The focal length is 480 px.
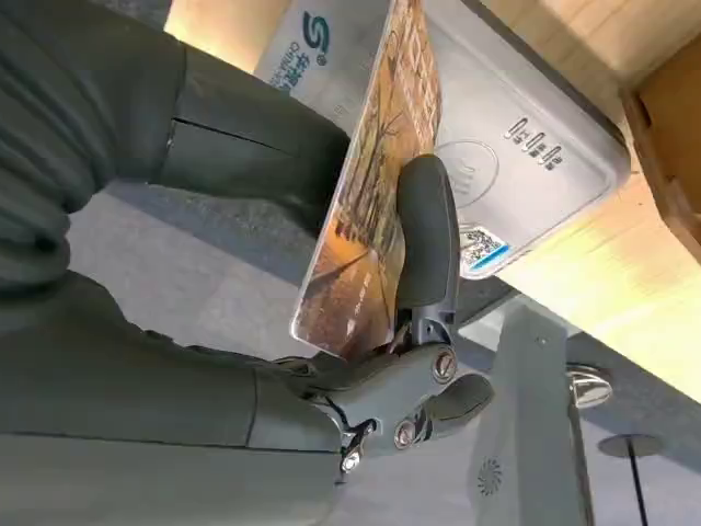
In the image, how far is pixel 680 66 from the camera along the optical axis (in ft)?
0.479

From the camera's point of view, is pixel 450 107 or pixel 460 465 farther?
pixel 460 465

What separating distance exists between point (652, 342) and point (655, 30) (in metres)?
0.190

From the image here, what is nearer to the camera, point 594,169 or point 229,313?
point 594,169

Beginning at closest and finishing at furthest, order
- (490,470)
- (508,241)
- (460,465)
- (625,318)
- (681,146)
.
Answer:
(681,146), (508,241), (625,318), (490,470), (460,465)

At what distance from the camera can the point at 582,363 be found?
1595mm

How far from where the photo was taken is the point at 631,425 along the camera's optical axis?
6.155ft

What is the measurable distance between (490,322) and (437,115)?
1385 mm

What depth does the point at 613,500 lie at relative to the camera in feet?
8.402

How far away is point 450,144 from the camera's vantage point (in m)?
0.159

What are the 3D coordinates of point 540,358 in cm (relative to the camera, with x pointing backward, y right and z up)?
(-129.3, 53.9, -27.2)

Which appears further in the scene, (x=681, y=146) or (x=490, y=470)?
(x=490, y=470)

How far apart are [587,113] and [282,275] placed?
1.418 meters

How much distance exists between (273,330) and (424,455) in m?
1.231

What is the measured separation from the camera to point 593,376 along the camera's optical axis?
160.2 cm

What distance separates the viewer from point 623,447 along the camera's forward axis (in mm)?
2020

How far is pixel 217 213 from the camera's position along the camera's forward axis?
138.1 centimetres

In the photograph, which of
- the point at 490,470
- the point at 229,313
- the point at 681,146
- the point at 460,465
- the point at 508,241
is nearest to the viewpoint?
the point at 681,146

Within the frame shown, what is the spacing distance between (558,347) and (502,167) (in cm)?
135.1

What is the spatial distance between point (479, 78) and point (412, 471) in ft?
9.424

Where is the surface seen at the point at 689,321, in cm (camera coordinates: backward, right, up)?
(-24.7, 19.1, -3.3)

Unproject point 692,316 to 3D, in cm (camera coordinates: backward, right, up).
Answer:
(-24.4, 19.0, -3.0)

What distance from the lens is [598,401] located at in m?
1.703
